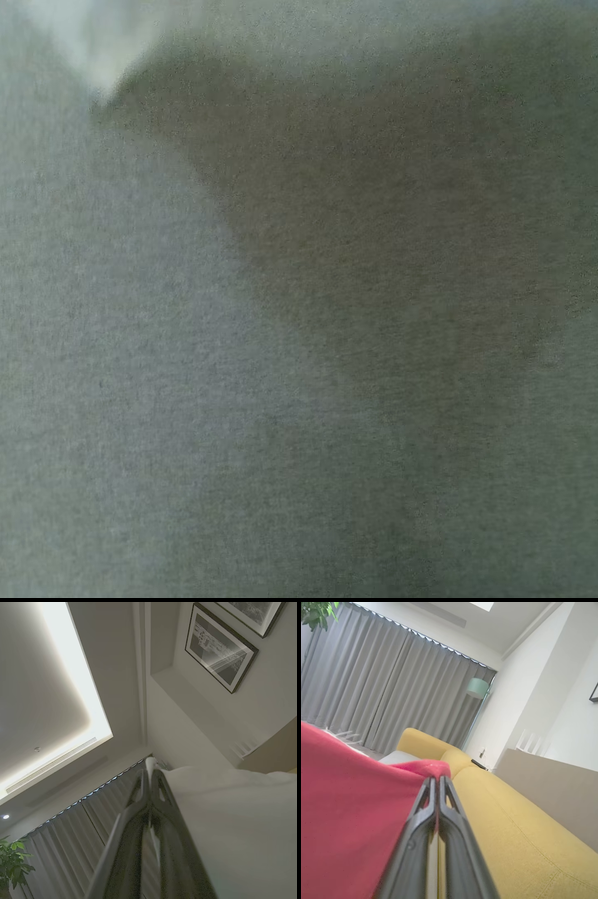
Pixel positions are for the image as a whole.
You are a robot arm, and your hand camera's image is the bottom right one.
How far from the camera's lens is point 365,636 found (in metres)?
3.277

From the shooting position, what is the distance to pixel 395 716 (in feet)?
11.248

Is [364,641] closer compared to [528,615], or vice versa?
[528,615]

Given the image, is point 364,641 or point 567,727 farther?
point 364,641

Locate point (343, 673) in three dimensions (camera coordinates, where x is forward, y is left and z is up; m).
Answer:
(3.296, 1.735, 1.263)

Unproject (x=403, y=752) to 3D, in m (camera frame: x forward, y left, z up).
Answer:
(2.510, 0.581, -0.023)

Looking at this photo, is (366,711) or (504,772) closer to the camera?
(504,772)

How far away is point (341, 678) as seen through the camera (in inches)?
129.84

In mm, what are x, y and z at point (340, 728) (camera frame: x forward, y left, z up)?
(3354, 1852, 371)

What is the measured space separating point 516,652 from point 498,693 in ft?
1.941

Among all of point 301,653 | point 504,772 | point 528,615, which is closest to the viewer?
point 504,772

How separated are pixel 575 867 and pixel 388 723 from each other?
11.078 ft

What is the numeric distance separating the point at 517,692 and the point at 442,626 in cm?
208.0

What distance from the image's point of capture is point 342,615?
3.216 m

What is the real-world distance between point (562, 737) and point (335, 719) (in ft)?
10.896

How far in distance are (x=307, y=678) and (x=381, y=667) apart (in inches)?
48.53

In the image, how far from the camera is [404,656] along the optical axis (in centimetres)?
335.7

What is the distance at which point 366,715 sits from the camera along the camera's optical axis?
11.076ft

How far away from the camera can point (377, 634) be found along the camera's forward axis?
3.290m

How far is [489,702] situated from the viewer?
9.729 feet

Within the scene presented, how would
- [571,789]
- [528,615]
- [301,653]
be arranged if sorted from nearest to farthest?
[571,789]
[528,615]
[301,653]

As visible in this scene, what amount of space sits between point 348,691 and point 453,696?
173.2cm

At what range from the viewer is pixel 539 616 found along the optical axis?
2189 millimetres
